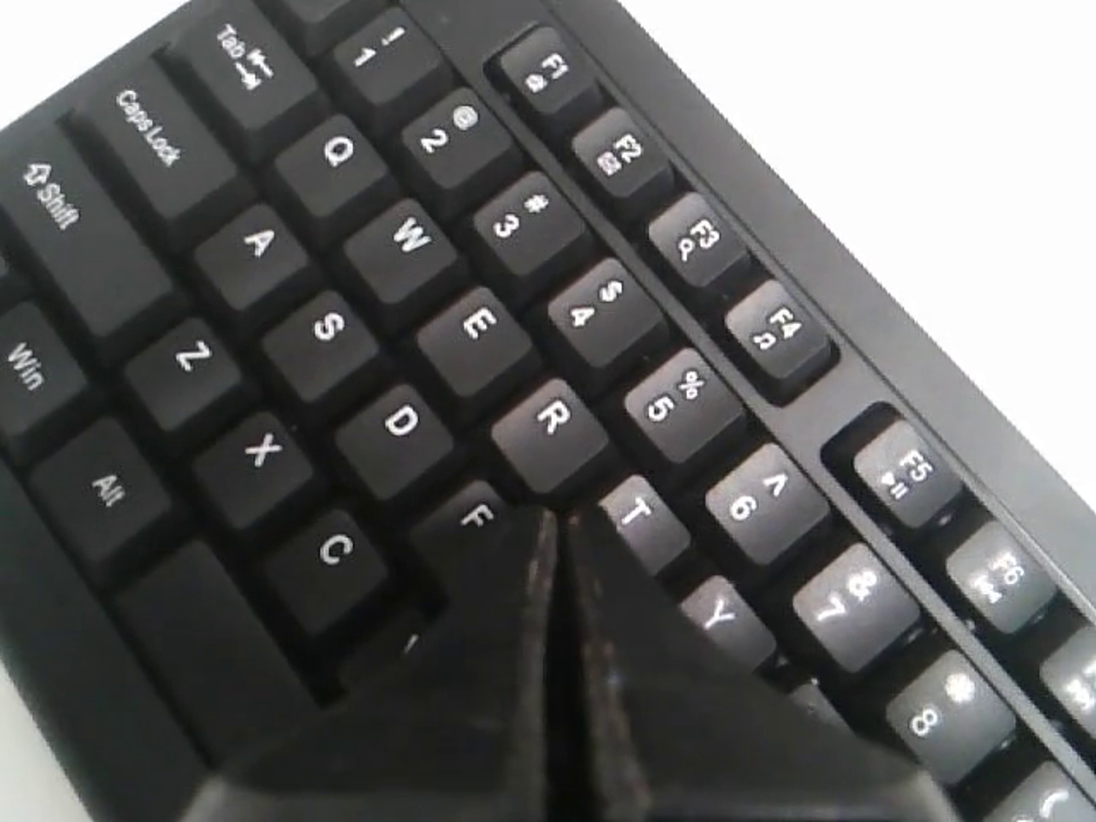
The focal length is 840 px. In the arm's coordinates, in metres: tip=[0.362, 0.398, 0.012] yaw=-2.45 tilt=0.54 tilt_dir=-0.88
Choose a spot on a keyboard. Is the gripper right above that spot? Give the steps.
Keyboard: pixel (463, 269)
Spot straight below the gripper: (556, 610)
Offset right in the image ≈ -0.016 m
Offset up in the image ≈ 0.052 m
Image right, in the arm's axes = (cos(yaw), sin(yaw)) = (cos(-2.45), sin(-2.45)) = (-0.770, -0.638)
Image up, in the arm's axes = (-sin(yaw), cos(yaw)) = (0.638, -0.770)
Move = offset right × image right + offset up × image up = -0.016 × (-0.770, -0.638) + 0.052 × (0.638, -0.770) = (0.045, -0.030) m
Target = tip + move = (0.362, 0.398) + (0.045, -0.030) = (0.407, 0.368) m
Length of the move = √(0.045² + (-0.030)²) = 0.054 m
Lined up (within 0.02 m)? 0.054 ≥ 0.02, so no
